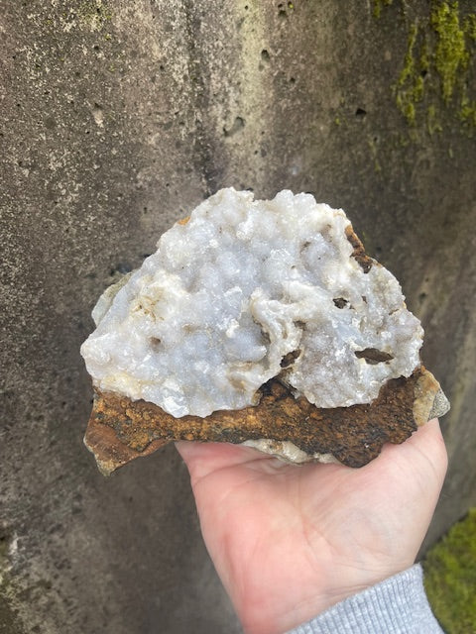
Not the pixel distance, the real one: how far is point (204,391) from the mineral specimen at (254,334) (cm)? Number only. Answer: 2.8
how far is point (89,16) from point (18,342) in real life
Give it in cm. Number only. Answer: 13.1
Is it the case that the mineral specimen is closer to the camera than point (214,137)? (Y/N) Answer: Y
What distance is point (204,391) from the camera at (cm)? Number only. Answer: 32.3
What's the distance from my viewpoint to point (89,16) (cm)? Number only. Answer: 33.7
